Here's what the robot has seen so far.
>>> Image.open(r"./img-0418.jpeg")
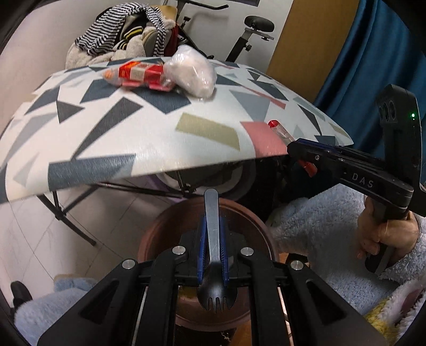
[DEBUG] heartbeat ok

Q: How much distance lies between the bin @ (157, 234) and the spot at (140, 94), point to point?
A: About 26cm.
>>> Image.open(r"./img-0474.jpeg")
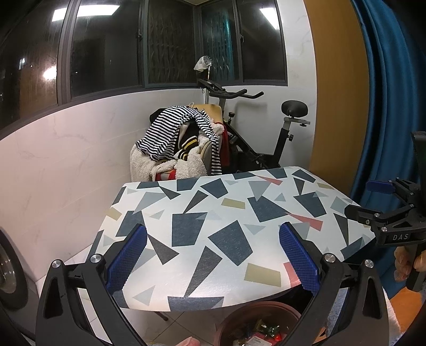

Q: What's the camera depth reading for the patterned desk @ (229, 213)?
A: About 53cm.
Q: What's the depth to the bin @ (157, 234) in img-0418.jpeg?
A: About 28cm.
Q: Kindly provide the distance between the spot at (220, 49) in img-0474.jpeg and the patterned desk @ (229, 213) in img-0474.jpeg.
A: About 196cm.
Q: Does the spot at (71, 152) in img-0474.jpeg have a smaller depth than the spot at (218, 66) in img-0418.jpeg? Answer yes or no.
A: No.
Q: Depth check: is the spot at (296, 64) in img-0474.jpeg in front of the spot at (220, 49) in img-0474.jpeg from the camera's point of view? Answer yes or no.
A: Yes.
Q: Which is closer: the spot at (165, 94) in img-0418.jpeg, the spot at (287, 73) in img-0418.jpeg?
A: The spot at (165, 94) in img-0418.jpeg.
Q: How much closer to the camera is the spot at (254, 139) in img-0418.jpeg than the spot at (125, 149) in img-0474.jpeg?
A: 87cm.
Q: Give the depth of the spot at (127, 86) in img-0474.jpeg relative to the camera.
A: About 111cm.
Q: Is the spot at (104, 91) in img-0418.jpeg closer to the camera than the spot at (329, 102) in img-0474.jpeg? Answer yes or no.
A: Yes.
